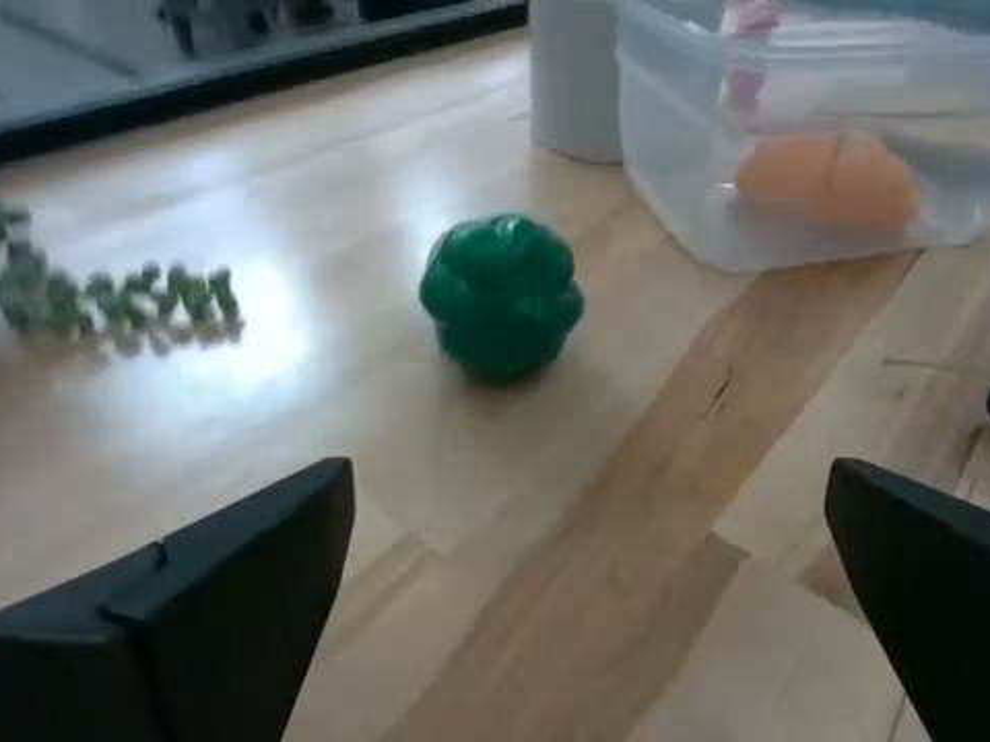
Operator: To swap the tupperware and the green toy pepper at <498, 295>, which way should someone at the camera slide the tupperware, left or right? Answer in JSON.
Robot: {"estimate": "left"}
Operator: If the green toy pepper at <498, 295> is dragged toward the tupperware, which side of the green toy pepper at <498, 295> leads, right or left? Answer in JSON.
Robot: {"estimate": "right"}
